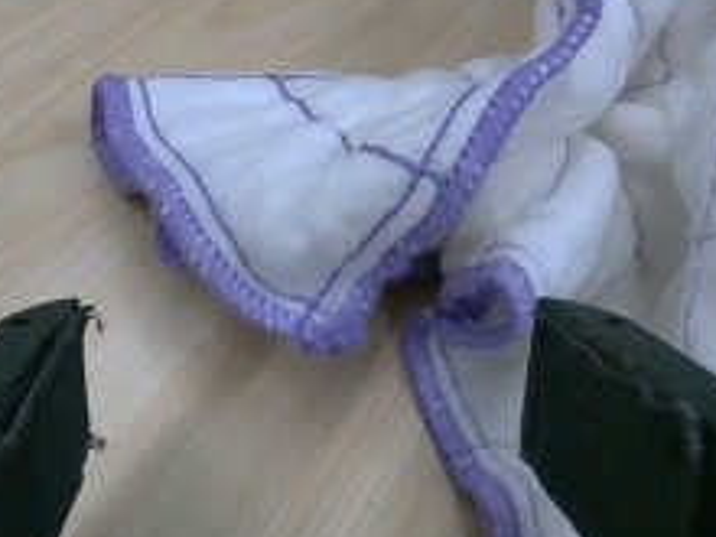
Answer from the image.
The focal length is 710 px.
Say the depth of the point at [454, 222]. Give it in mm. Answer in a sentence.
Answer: Measured from the camera, the point at [454, 222] is 144 millimetres away.
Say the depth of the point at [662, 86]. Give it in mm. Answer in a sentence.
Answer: Measured from the camera, the point at [662, 86] is 182 millimetres away.
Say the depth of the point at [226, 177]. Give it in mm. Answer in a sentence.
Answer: Measured from the camera, the point at [226, 177] is 147 millimetres away.
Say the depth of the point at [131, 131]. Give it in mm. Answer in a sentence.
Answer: Measured from the camera, the point at [131, 131] is 155 millimetres away.
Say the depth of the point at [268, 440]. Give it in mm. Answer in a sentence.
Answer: Measured from the camera, the point at [268, 440] is 146 millimetres away.
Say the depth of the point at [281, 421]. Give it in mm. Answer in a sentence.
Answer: Measured from the camera, the point at [281, 421] is 150 millimetres away.
